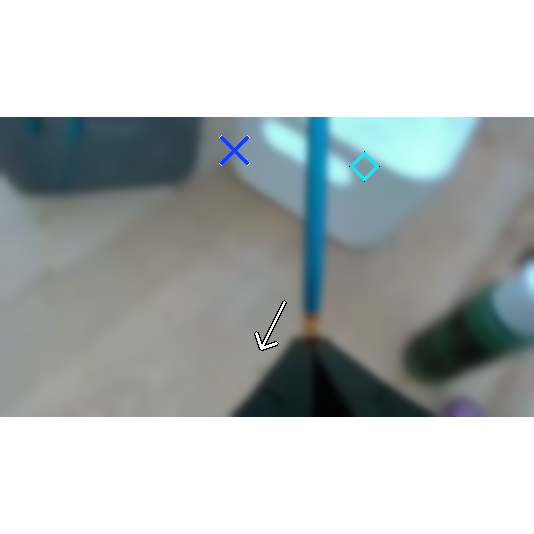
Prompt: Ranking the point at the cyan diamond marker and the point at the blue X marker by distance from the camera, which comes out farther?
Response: the point at the blue X marker

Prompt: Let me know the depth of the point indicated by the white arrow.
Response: 0.231 meters

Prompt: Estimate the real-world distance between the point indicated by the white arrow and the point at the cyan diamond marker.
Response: 0.119 meters

